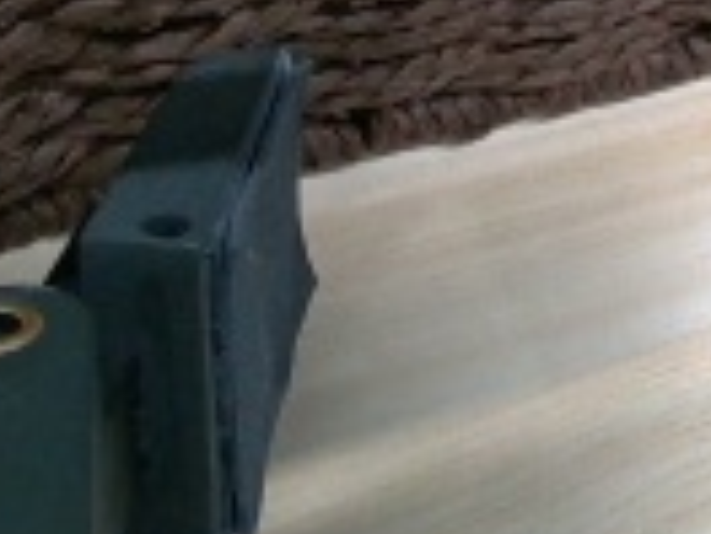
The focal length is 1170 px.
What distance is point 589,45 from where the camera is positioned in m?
0.143

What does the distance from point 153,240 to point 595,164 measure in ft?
0.297

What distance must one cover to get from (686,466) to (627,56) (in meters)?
0.053

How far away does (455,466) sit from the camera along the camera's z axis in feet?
0.442

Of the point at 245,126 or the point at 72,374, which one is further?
the point at 245,126

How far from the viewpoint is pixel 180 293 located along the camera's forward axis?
0.077 metres

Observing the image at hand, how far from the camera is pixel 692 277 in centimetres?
15.0

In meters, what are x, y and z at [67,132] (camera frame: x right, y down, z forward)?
(-0.029, -0.014, 0.122)

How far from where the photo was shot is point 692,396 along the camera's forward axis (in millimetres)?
144

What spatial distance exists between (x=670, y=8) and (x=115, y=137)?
71 millimetres

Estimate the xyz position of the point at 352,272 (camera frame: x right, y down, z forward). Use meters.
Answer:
(0.000, 0.000, 0.142)

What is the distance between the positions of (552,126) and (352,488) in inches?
2.20

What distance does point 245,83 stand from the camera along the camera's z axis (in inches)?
4.39

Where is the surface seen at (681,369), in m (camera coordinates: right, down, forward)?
(0.041, 0.013, 0.145)

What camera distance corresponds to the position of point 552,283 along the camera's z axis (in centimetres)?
14.6

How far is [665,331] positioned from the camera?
14.7cm

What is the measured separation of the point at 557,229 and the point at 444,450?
1.30 inches

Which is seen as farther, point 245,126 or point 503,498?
point 503,498

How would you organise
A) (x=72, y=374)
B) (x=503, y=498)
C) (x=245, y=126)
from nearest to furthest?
1. (x=72, y=374)
2. (x=245, y=126)
3. (x=503, y=498)

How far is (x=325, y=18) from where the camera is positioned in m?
0.120

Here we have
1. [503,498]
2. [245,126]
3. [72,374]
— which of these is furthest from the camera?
[503,498]
